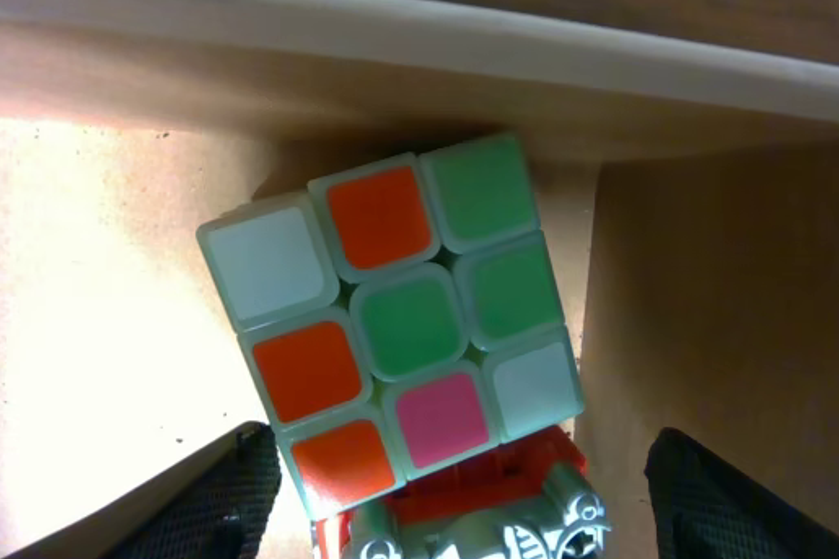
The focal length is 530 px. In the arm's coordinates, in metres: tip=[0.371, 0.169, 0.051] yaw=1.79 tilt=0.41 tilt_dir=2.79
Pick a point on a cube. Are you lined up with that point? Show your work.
Cube: at (264, 251)
Going straight down, the gripper lands at: (454, 463)
Offset right in the picture ≈ -0.032 m
Offset up in the picture ≈ 0.039 m
Picture right, in the arm's axes = (cos(yaw), sin(yaw)) = (cos(1.79), sin(1.79)) = (-0.217, 0.976)
Picture up, in the arm's axes = (-sin(yaw), cos(yaw)) = (-0.976, -0.217)
Move = offset right × picture right + offset up × picture up = -0.032 × (-0.217, 0.976) + 0.039 × (-0.976, -0.217) = (-0.031, -0.040) m
Goal = tip + move = (0.371, 0.169) + (-0.031, -0.040) = (0.340, 0.129) m
Distance to move = √((-0.031)² + (-0.040)²) = 0.051 m
Lined up (within 0.02 m)? 0.051 ≥ 0.02, so no
